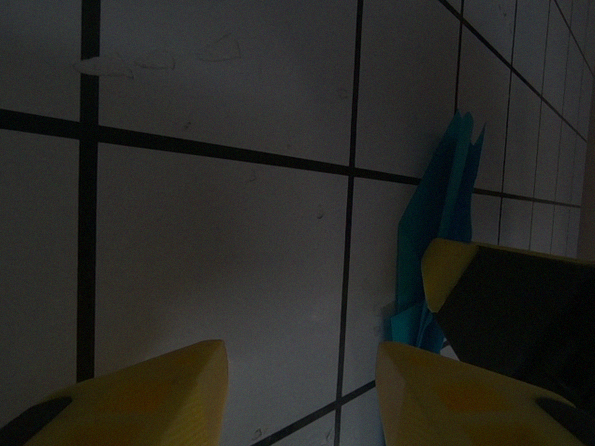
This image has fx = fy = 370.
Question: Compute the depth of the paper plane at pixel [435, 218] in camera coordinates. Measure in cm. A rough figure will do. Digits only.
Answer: 20

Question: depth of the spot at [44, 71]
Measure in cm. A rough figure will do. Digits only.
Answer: 8

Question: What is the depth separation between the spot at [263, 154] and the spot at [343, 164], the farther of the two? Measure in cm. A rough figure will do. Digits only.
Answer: 3

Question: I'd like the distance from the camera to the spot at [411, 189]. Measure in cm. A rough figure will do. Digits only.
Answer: 19

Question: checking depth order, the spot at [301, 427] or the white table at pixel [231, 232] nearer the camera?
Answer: white table at pixel [231, 232]

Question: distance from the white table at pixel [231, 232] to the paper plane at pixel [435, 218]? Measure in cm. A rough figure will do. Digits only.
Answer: 13

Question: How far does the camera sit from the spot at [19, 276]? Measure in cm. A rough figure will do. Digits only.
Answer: 8

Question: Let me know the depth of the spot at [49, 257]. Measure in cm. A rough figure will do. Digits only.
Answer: 8

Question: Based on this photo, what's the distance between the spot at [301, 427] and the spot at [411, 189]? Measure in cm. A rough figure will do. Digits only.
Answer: 12

